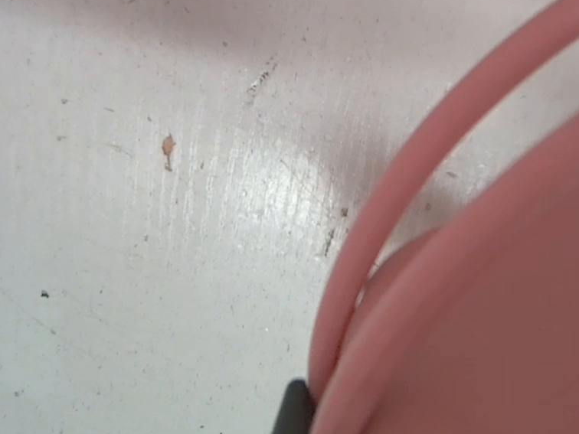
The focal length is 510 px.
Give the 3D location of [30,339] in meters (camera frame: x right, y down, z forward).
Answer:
(-0.089, 0.037, 0.194)

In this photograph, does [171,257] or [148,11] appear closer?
[148,11]

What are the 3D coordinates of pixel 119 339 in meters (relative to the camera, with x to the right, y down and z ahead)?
(-0.058, 0.037, 0.192)

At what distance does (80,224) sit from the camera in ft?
0.555

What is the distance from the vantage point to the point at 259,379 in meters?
0.198

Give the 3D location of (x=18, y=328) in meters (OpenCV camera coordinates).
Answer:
(-0.092, 0.033, 0.191)

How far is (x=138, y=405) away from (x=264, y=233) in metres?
0.085

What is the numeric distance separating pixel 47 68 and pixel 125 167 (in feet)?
0.112

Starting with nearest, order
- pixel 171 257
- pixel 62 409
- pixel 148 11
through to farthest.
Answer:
pixel 148 11
pixel 171 257
pixel 62 409

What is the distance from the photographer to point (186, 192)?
0.530 feet

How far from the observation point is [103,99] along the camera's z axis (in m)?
0.147

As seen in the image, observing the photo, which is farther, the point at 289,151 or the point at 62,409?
the point at 62,409

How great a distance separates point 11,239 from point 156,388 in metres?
0.071

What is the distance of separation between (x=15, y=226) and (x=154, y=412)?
82 mm

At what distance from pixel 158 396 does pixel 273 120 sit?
111 millimetres

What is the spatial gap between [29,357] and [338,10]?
6.13 inches

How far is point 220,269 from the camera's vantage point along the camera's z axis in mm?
175

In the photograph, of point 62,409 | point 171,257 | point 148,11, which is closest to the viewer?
point 148,11

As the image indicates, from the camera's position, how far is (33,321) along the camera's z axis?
0.189 metres

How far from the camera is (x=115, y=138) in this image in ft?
0.504

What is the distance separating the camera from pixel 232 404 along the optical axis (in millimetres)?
205

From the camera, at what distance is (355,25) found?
13.3 centimetres
